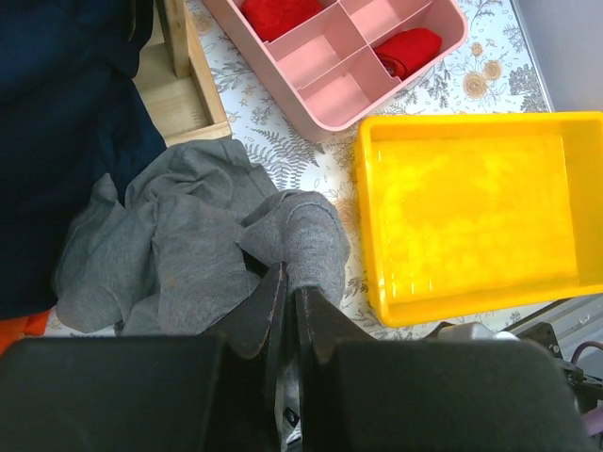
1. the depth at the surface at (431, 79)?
51.8 centimeters
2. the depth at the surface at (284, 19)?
41.3 centimeters
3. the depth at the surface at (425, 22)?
46.3 centimeters
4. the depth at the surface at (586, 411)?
37.4 centimeters
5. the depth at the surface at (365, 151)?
42.5 centimeters
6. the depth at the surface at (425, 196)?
50.5 centimeters
